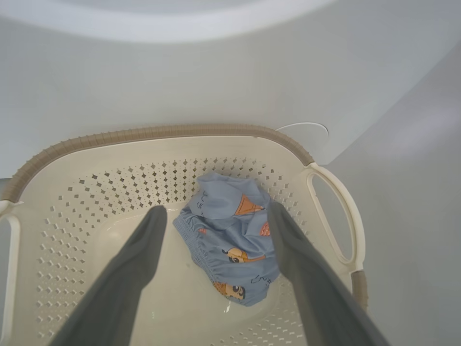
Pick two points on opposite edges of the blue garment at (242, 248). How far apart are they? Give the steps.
Real span ≈ 16.4 cm
Endpoints: (202, 175), (266, 292)
Span in the image = √((266 - 202)² + (292 - 175)²) = 133 px
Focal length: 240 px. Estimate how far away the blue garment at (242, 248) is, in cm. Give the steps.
Distance from the camera = focal length × real span / span in the image = 240 × 16.4 / 133 = 29.6 cm
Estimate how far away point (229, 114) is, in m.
0.268
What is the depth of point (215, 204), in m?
0.263
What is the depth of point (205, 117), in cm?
26.6
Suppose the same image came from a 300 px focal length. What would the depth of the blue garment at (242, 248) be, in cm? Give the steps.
Distance from the camera = focal length × real span / span in the image = 300 × 16.4 / 133 = 37.0 cm
